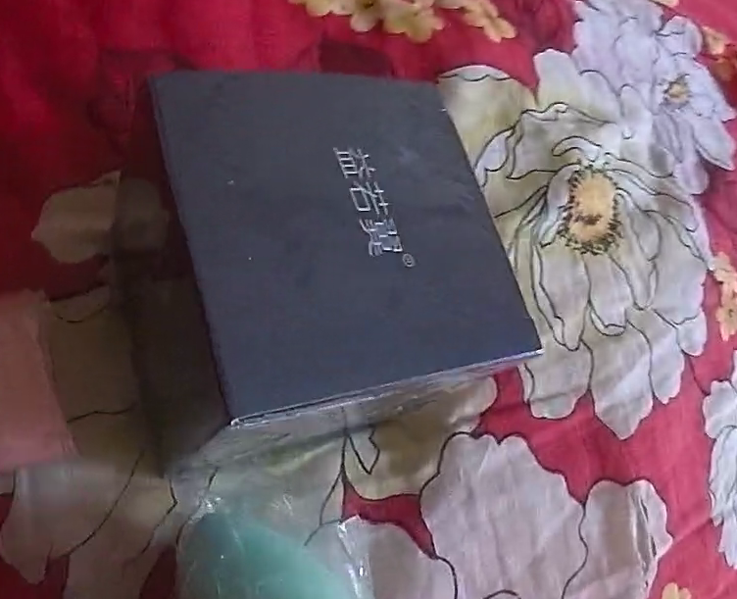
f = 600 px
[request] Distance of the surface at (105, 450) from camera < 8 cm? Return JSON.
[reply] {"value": false}
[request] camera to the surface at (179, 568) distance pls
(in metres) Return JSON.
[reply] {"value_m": 0.127}
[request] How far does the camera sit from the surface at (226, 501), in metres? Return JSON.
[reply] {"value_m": 0.150}
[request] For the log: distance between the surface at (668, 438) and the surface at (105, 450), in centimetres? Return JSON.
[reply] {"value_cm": 20.3}
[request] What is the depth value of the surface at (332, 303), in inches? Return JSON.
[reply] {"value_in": 4.3}
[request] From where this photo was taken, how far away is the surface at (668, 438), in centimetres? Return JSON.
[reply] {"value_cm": 21.7}
